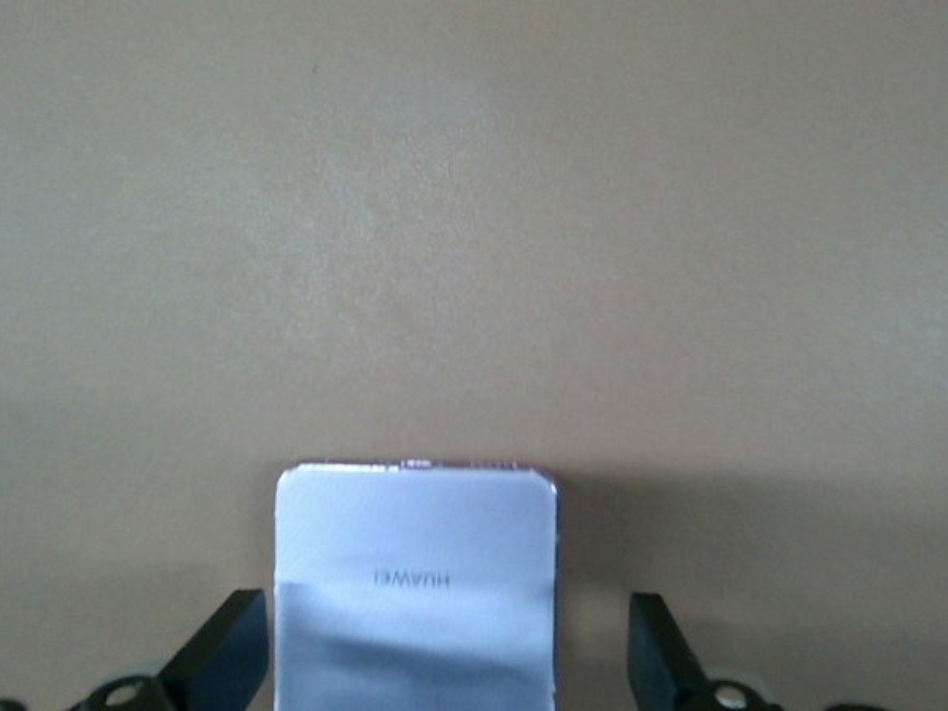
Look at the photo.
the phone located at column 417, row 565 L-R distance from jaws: 0.8 centimetres to the left
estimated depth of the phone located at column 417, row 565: 14.9 centimetres
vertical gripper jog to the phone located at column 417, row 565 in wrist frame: 1.8 centimetres up
